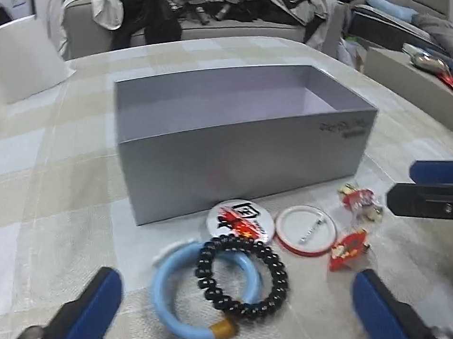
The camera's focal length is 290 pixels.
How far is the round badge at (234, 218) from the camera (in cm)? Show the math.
Real span: about 4.2 cm
Opposite edges: (208, 215), (274, 223)
Apparent span = sqrt((274 - 208)^2 + (223 - 215)^2) = 66 px
Depth = focal length * real span / apparent span = 290 * 4.2 / 66 = 18.5 cm
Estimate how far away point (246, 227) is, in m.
0.180
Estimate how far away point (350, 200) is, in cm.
19.8
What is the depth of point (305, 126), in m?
0.179
